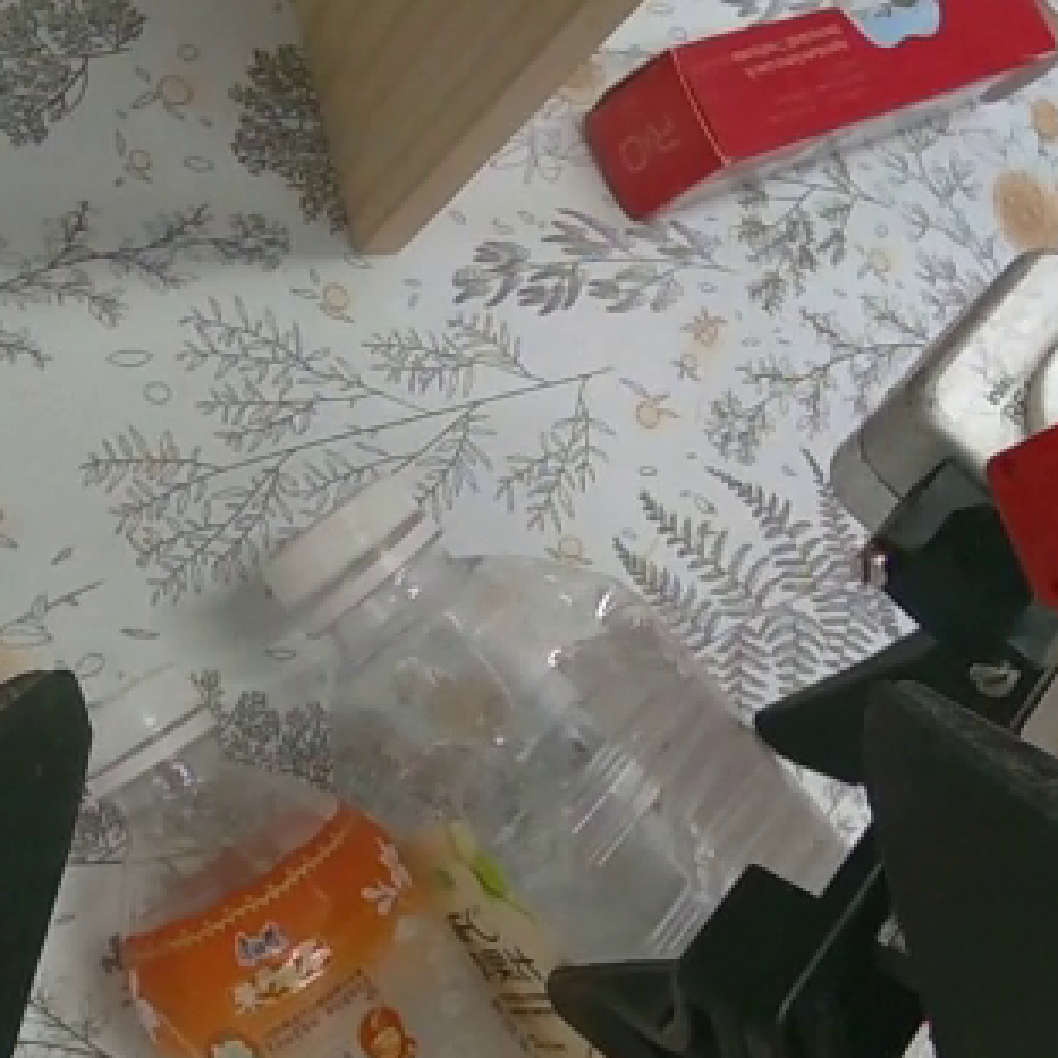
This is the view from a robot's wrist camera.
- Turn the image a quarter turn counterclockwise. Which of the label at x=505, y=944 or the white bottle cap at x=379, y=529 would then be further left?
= the white bottle cap
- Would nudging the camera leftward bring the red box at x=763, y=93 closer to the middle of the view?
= no
